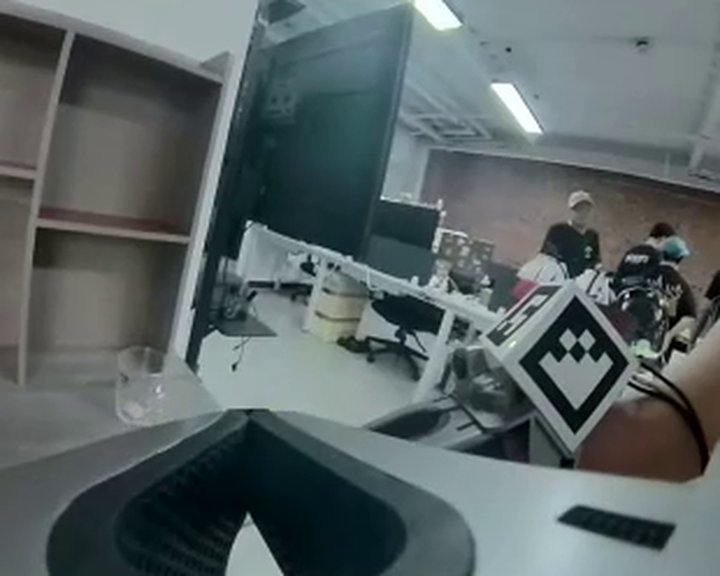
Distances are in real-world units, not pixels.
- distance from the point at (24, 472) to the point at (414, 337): 3.19m.
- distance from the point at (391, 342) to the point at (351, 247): 2.40m.
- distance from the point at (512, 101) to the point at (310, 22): 2.00m.
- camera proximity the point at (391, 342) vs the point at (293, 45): The point at (293, 45).
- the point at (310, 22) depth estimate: 2.62m.
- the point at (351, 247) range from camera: 0.95m.
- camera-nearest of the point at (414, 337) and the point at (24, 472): The point at (24, 472).
